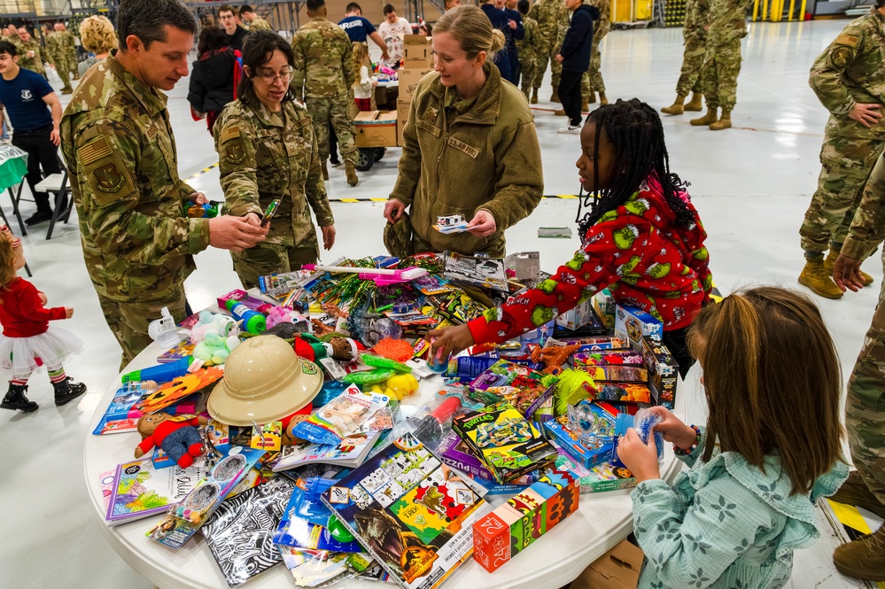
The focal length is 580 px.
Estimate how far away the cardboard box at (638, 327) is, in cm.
189.5
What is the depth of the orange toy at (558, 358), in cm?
192.5
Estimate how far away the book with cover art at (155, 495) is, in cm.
150.9
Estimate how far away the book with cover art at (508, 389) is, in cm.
180.6
